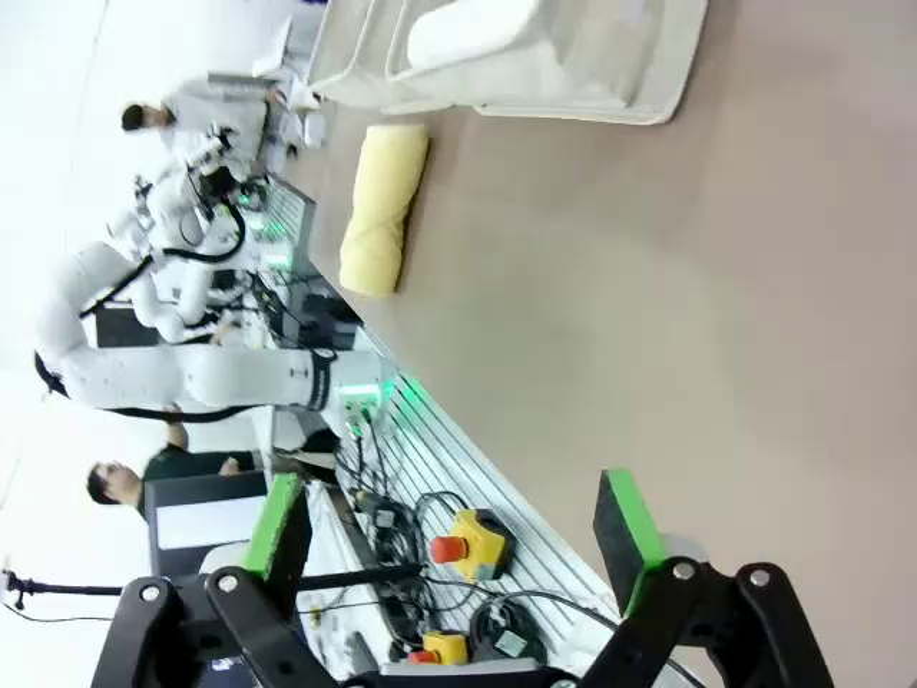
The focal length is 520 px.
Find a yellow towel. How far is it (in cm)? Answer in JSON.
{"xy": [393, 154], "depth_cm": 59.4}
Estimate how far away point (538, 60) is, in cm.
28.1
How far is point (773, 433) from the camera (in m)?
0.251
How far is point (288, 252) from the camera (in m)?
2.000
